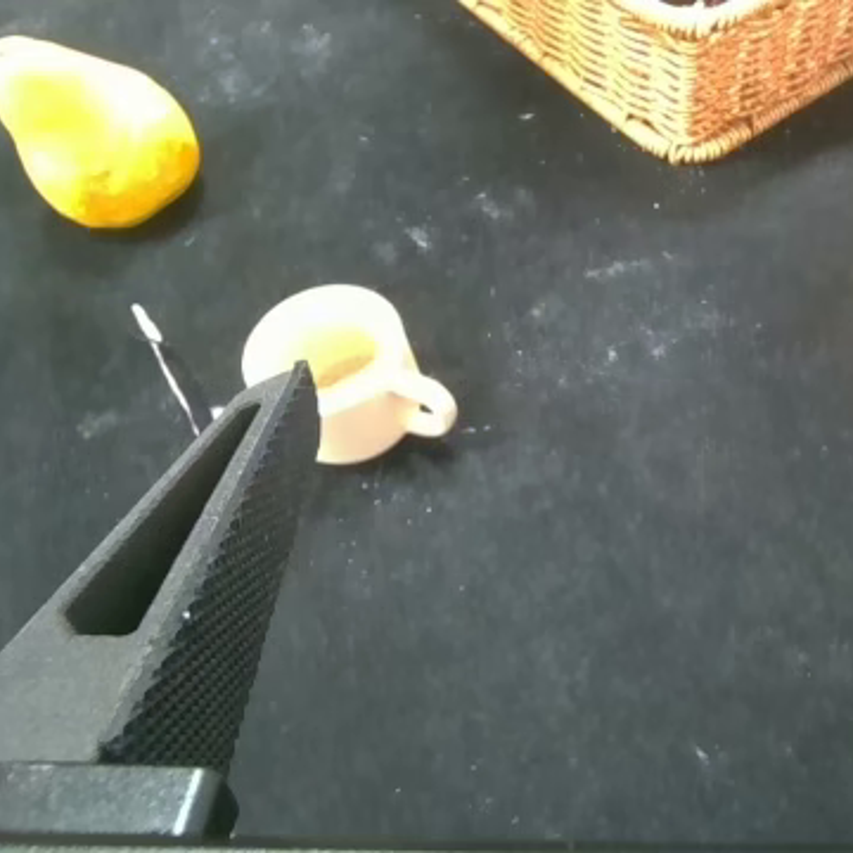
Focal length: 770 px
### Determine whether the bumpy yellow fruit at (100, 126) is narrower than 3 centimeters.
No

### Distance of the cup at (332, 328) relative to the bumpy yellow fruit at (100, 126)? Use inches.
Just about 6.2 inches.

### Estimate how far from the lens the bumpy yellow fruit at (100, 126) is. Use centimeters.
The camera is 32.5 centimeters from the bumpy yellow fruit at (100, 126).

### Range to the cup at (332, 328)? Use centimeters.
The camera is 27.2 centimeters from the cup at (332, 328).

